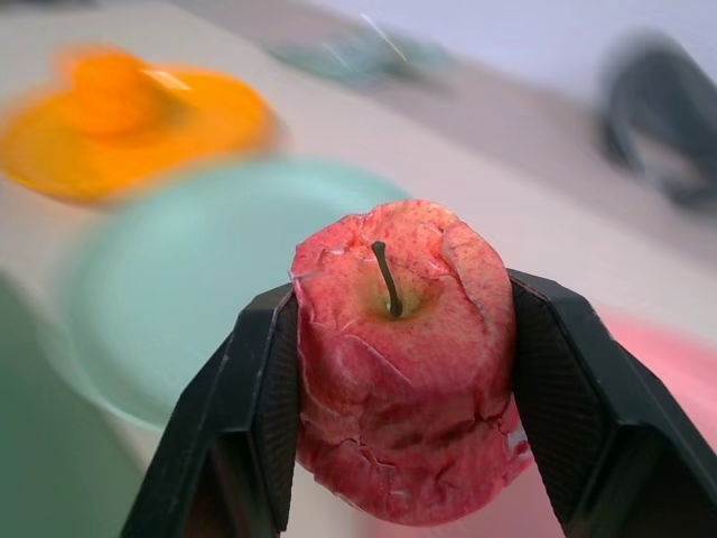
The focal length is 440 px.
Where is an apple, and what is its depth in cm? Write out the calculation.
Location: (411, 434)
Edge pixels: (300, 377), (513, 351)
Span in the image = sqrt((513 - 300)^2 + (377 - 351)^2) = 215 px
Actual span: about 4.0 cm
Depth = focal length * actual span / span in the image = 440 * 4.0 / 215 = 8.2 cm
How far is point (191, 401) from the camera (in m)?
0.064
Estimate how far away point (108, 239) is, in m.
0.247
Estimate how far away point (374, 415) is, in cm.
7.8
